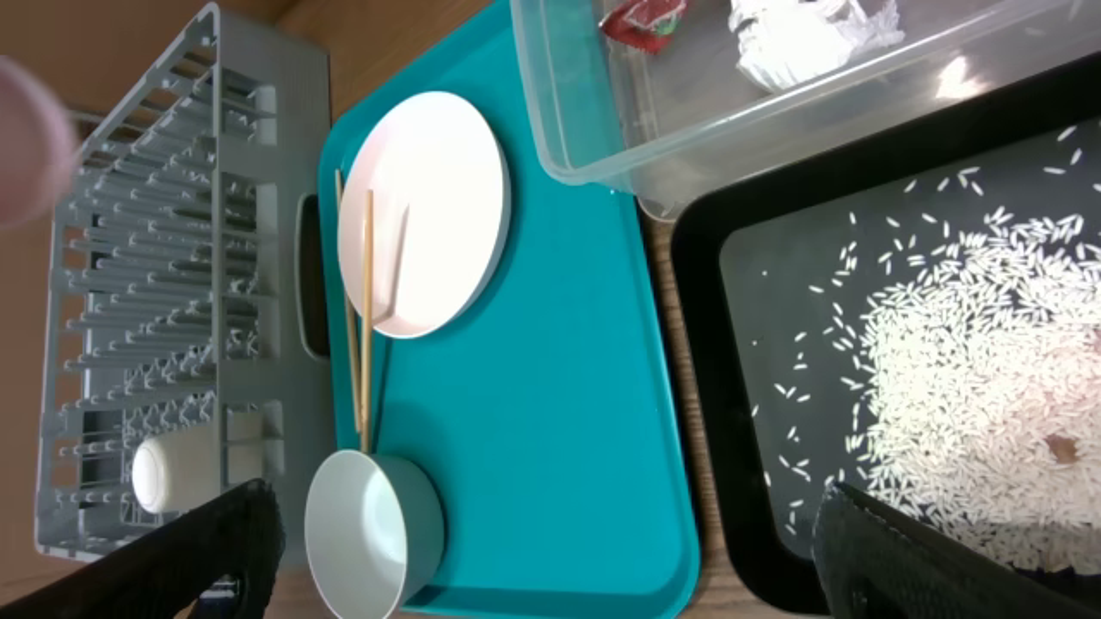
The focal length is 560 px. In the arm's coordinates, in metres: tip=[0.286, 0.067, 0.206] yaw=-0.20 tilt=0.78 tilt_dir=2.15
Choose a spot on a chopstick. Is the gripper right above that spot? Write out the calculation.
Chopstick: at (350, 310)
Where the gripper would land: (801, 417)
Offset right in the image: about -0.356 m
Offset up in the image: about 0.070 m
Image right, in the arm's axes = (cos(yaw), sin(yaw)) = (cos(-0.20), sin(-0.20)) = (0.980, -0.199)
Image up, in the arm's axes = (-sin(yaw), cos(yaw)) = (0.199, 0.980)
Move = offset right * image right + offset up * image up = -0.356 * (0.980, -0.199) + 0.070 * (0.199, 0.980) = (-0.335, 0.139) m
Goal = tip + move = (0.286, 0.067) + (-0.335, 0.139) = (-0.049, 0.206) m
Distance to move = sqrt((-0.335)^2 + 0.139^2) = 0.363 m
Lined up (within 0.02 m)? 0.363 >= 0.02, so no
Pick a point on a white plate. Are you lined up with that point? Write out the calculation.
White plate: at (430, 165)
Where the gripper would land: (801, 417)
Offset right in the image: about -0.260 m
Offset up in the image: about 0.178 m
Image right, in the arm's axes = (cos(yaw), sin(yaw)) = (cos(-0.20), sin(-0.20)) = (0.980, -0.199)
Image up, in the arm's axes = (-sin(yaw), cos(yaw)) = (0.199, 0.980)
Move = offset right * image right + offset up * image up = -0.260 * (0.980, -0.199) + 0.178 * (0.199, 0.980) = (-0.219, 0.226) m
Goal = tip + move = (0.286, 0.067) + (-0.219, 0.226) = (0.067, 0.293) m
Distance to move = sqrt((-0.219)^2 + 0.226^2) = 0.315 m
Lined up (within 0.02 m)? 0.315 >= 0.02, so no
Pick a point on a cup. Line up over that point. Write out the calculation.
Cup: at (372, 501)
Where the gripper would land: (801, 417)
Offset right in the image: about -0.325 m
Offset up in the image: about -0.086 m
Image right, in the arm's axes = (cos(yaw), sin(yaw)) = (cos(-0.20), sin(-0.20)) = (0.980, -0.199)
Image up, in the arm's axes = (-sin(yaw), cos(yaw)) = (0.199, 0.980)
Move = offset right * image right + offset up * image up = -0.325 * (0.980, -0.199) + (-0.086) * (0.199, 0.980) = (-0.336, -0.020) m
Goal = tip + move = (0.286, 0.067) + (-0.336, -0.020) = (-0.050, 0.047) m
Distance to move = sqrt((-0.336)^2 + (-0.020)^2) = 0.337 m
Lined up before the move (within 0.02 m)? 0.337 >= 0.02, so no
